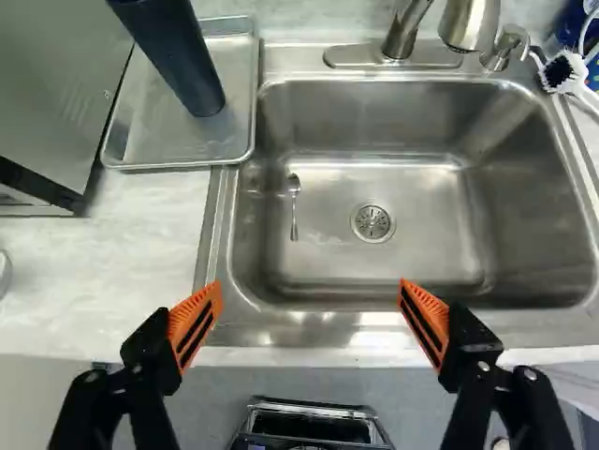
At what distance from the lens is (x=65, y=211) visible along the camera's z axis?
0.294 meters

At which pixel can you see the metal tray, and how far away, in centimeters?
(164, 131), 37.2 centimeters

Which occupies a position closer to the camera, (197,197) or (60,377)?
(197,197)

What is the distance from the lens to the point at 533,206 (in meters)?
0.417

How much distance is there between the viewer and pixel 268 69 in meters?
0.421

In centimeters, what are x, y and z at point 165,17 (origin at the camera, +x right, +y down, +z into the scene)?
(-16.4, -24.7, 24.4)

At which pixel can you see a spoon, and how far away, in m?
[294, 193], 0.568 m

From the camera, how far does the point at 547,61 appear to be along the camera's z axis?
38.6 cm

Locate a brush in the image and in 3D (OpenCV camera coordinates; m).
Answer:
(561, 74), at (0.439, -0.282, 0.370)

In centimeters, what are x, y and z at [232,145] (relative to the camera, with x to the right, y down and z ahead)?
(-12.3, -14.3, 35.6)

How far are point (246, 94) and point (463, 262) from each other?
577mm

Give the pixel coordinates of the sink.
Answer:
(441, 225)

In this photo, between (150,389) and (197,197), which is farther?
(197,197)

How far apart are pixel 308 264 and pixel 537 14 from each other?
2.216 ft

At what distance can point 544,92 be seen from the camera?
401mm

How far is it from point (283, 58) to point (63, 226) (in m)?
0.472

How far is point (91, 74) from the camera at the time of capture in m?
0.315

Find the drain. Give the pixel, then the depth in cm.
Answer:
(373,222), 55.7 cm

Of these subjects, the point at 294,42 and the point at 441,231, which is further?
the point at 441,231

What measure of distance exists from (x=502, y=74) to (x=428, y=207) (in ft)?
0.946

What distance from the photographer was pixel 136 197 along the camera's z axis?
347 mm

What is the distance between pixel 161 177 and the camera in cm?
35.7
